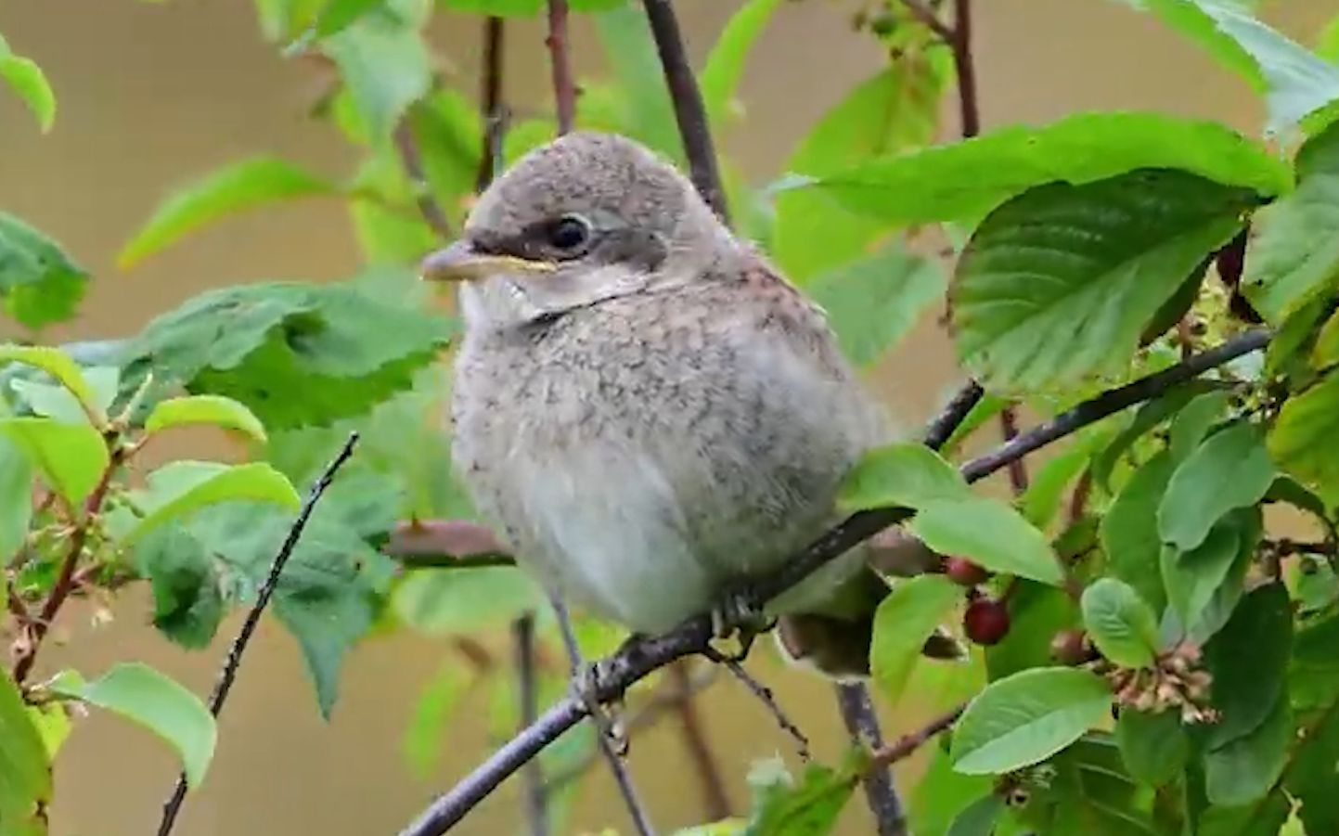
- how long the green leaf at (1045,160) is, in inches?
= 2.5
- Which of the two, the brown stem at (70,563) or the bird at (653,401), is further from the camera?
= bird
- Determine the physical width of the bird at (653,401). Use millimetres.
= 64
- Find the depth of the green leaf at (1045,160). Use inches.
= 18.0
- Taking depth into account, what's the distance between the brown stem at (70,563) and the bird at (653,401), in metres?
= 0.120
